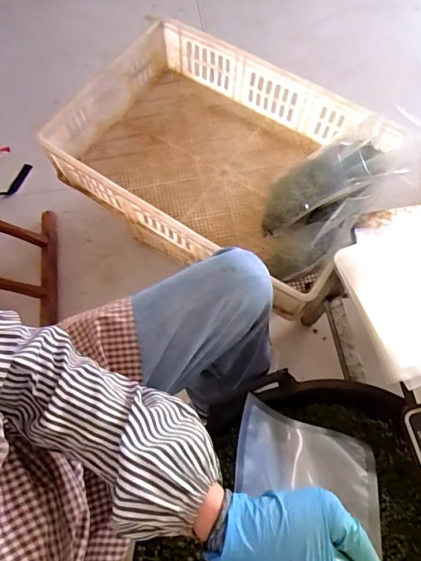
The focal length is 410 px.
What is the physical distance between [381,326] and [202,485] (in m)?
0.296

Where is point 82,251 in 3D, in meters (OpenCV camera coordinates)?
(-0.319, -0.071, 1.014)

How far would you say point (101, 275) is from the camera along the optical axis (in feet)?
3.240

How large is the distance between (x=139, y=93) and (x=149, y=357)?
66.0 centimetres

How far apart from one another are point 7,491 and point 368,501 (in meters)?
0.370

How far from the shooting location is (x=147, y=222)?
30.21 inches

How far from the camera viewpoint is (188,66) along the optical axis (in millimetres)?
921

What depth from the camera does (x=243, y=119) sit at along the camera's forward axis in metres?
0.897

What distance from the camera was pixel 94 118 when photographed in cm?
83.4

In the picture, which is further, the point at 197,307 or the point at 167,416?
the point at 197,307

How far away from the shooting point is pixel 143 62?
87.9cm

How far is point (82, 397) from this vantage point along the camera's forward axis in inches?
14.16

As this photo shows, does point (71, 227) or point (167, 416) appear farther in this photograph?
point (71, 227)

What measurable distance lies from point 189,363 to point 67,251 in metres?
0.643

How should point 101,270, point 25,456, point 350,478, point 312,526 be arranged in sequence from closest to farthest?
point 312,526
point 25,456
point 350,478
point 101,270

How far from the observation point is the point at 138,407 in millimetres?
360

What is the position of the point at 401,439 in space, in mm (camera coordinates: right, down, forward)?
(266, 221, 567)

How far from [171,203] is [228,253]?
1.086 feet

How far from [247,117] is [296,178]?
274mm

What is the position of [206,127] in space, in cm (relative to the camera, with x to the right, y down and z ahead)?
(-0.8, -32.8, 87.0)

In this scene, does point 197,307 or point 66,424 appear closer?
point 66,424

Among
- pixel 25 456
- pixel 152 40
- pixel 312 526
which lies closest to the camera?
pixel 312 526

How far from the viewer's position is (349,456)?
1.589ft
